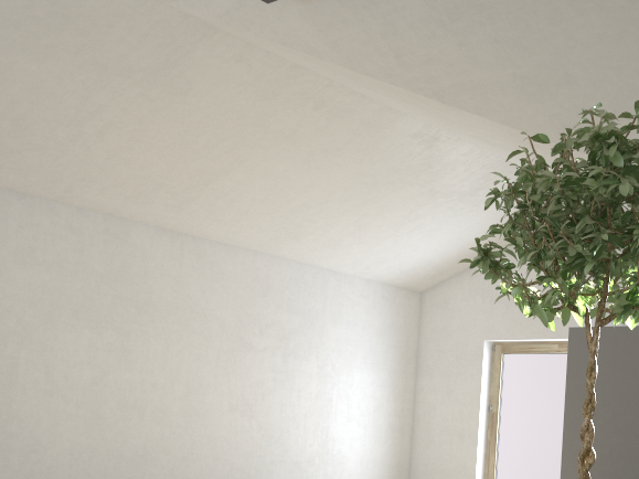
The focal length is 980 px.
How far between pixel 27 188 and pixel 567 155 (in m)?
6.15

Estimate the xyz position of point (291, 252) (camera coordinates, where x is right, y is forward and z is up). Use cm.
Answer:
(-30, 1062, -14)

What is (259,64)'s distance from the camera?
24.9ft

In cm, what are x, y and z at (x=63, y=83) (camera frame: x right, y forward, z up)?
(-186, 730, 112)

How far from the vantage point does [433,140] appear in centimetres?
913

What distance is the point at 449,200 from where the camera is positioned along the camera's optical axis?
33.8 feet

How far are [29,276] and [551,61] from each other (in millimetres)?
4753

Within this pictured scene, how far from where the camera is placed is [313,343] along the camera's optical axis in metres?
11.0

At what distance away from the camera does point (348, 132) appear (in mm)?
8715

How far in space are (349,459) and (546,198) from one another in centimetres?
854

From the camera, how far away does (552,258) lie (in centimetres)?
300

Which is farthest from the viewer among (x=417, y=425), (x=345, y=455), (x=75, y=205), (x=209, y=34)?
(x=417, y=425)

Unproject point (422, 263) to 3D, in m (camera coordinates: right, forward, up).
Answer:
(1.21, 11.62, -0.29)

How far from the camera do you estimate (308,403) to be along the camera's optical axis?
10808 mm

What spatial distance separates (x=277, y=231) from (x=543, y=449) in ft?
13.2

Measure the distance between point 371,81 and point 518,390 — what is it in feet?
18.6

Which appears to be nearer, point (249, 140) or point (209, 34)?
point (209, 34)

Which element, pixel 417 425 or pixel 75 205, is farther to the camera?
pixel 417 425

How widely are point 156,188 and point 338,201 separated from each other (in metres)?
1.89

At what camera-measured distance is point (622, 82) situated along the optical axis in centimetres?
600

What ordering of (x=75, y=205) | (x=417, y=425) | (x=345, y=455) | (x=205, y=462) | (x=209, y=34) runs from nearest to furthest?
(x=209, y=34), (x=75, y=205), (x=205, y=462), (x=345, y=455), (x=417, y=425)

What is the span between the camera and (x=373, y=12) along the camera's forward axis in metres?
6.20

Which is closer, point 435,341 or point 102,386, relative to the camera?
point 102,386
